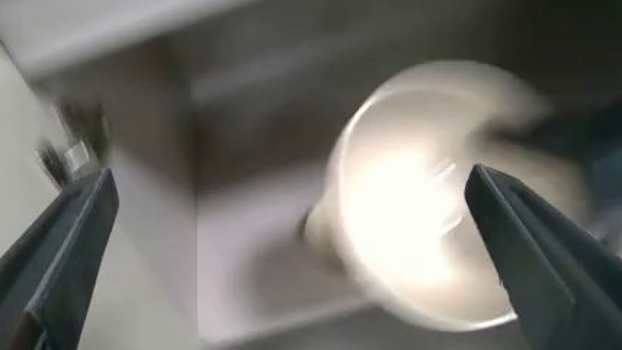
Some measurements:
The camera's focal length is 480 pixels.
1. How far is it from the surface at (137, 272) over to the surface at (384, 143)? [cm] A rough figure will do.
Approx. 20 cm.
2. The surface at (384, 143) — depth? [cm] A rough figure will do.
Approx. 34 cm.
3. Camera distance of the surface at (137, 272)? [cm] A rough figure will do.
Approx. 34 cm.
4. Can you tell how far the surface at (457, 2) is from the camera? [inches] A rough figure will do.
Approx. 31 in.
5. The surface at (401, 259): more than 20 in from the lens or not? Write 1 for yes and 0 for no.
0
